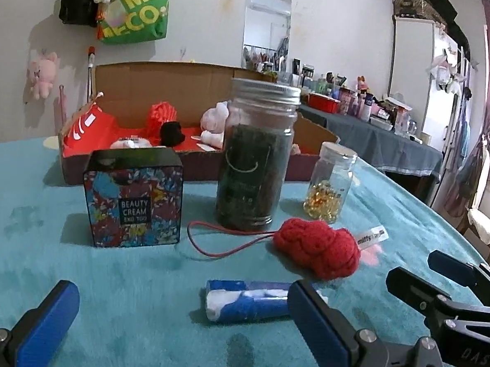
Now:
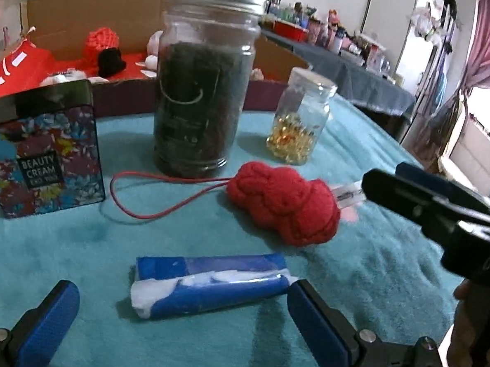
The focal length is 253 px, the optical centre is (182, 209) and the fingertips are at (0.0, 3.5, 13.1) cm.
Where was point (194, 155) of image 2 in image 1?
[249, 212]
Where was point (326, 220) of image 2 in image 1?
[348, 256]
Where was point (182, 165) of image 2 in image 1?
[239, 220]
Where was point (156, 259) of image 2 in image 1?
[223, 281]
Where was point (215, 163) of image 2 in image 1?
[263, 220]
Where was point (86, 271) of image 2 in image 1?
[166, 289]
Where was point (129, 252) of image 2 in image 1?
[200, 278]
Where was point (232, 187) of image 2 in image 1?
[277, 237]
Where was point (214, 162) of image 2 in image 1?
[263, 219]
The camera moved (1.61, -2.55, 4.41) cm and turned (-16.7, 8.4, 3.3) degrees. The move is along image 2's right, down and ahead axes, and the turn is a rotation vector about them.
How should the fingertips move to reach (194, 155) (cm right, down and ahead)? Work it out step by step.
Same point in image 1: (249, 212)
Lens distortion: small
Without the rotation = (249, 212) rotated by (16.7, -8.4, -3.3) degrees = (210, 134)
Shift in y = 134 - 155 = -21 px
Pixels from centre = 134 - 209 = -75 px
Depth = (focal length * move down - pixels from centre * move ahead) / shift = (253 * (-2.55) - (-75) * 4.41) / (-21) = (-645.15 - (-330.75)) / (-21) = -314.4 / (-21) = 15.0 cm
Right of the camera = (x - centre x) * depth / focal length = (194 - 182) * 15.0 / 253 = 0.7 cm
Down from the camera = (y - centre y) * depth / focal length = (155 - 209) * 15.0 / 253 = -3.2 cm
From the fingertips = (right, down, depth) - fingertips = (0.7, -3.2, 15.0) - (0.0, 3.5, 13.1) = (0.7, -6.7, 1.9) cm
Would the fingertips close on that exact spot? no
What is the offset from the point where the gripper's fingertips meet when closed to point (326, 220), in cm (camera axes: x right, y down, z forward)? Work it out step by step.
Same point in image 1: (348, 256)
Lens distortion: too large to triangulate
Depth by eye ~ 12.7 cm
Right of the camera ~ 8.1 cm
Down from the camera ~ 0.6 cm
From the fingertips = (right, down, depth) - fingertips = (8.1, 0.6, 12.7) - (0.0, 3.5, 13.1) = (8.1, -2.9, -0.4) cm
Would the fingertips close on that exact spot? no
